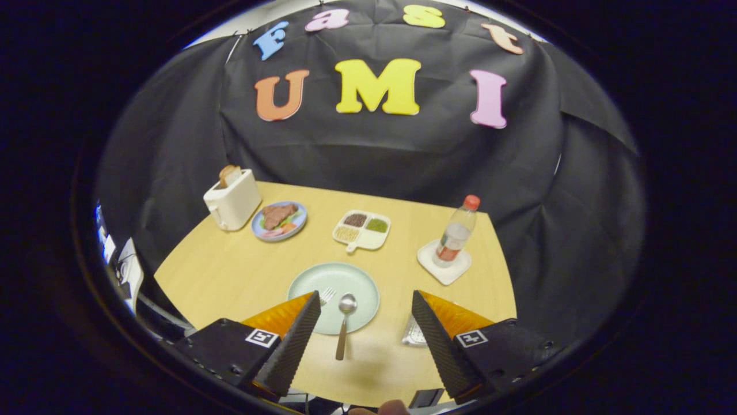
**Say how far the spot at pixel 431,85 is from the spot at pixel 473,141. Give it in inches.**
12.7 in

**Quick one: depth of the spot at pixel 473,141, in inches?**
25.5 in

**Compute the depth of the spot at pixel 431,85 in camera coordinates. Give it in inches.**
21.4 in

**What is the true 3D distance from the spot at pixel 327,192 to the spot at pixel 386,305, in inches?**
23.4 in

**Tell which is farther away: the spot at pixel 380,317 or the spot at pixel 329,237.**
The spot at pixel 329,237

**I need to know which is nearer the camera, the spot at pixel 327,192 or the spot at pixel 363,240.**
The spot at pixel 363,240

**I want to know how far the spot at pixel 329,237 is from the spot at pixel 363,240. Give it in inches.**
4.1 in

